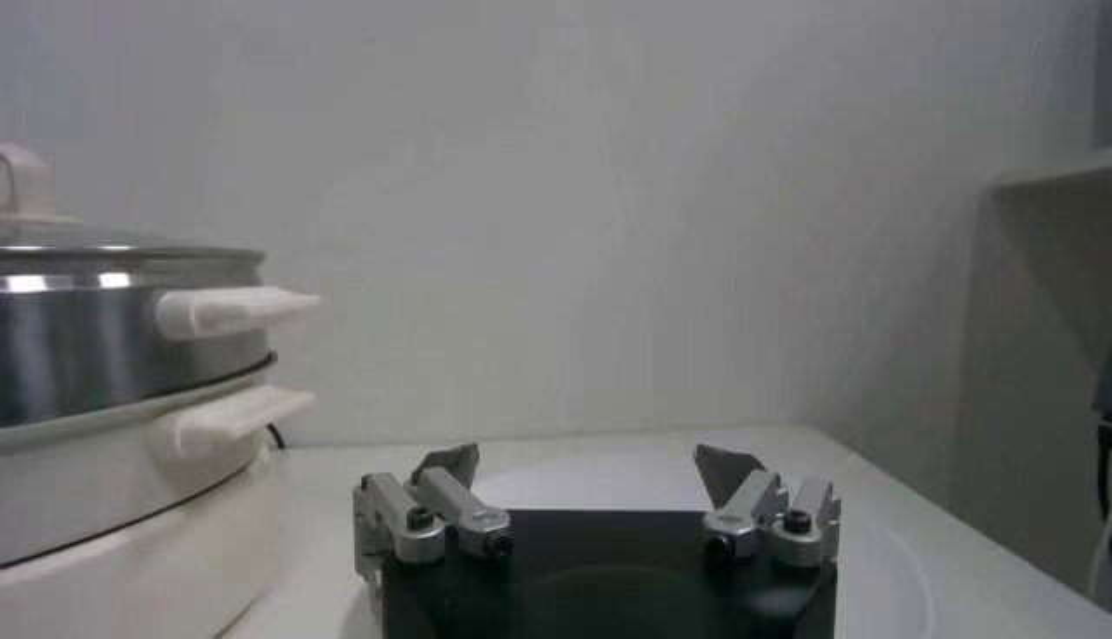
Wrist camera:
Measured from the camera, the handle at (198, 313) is 27.7 centimeters away.
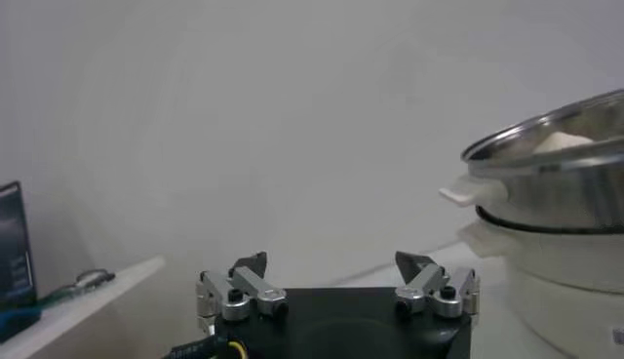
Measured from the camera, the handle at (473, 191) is 33.0 centimeters away.
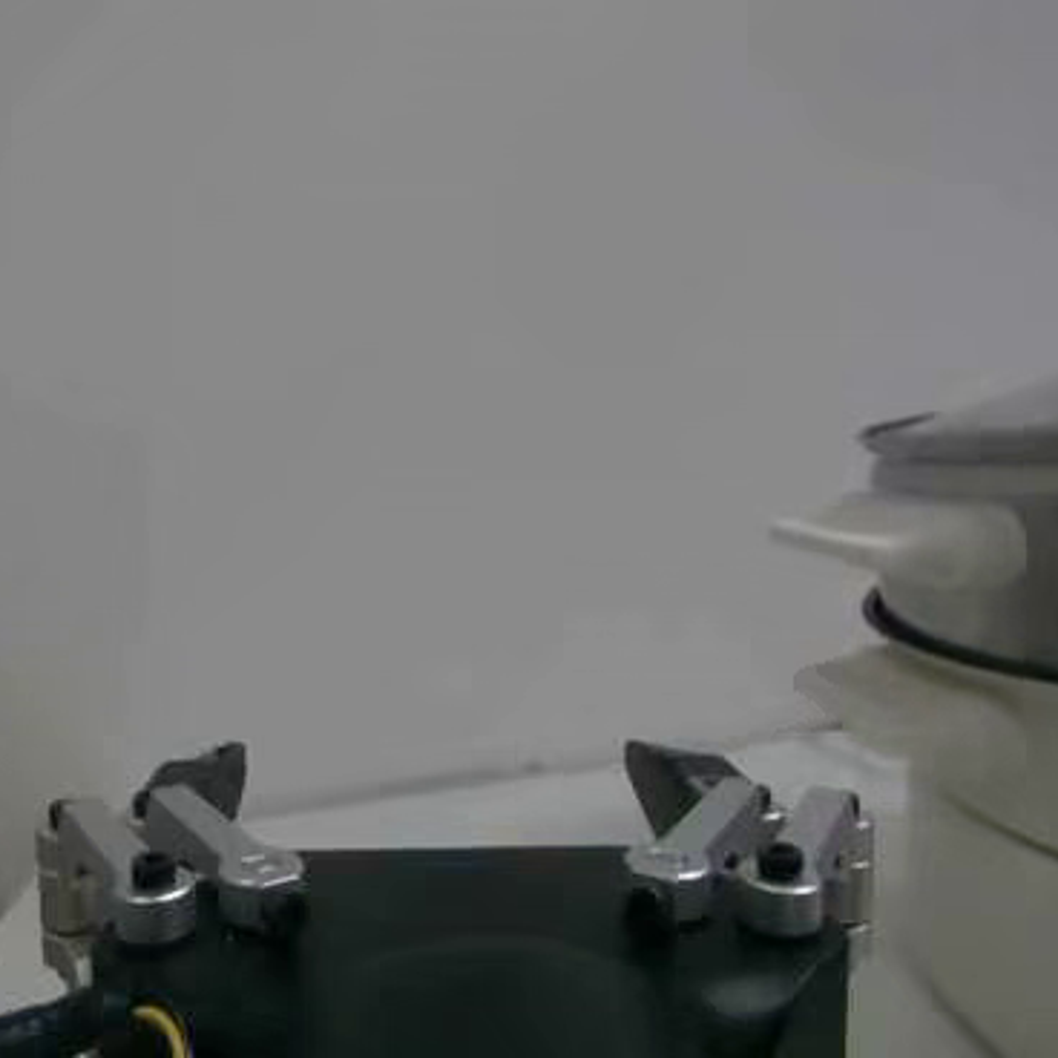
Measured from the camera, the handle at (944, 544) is 28.7 centimeters away.
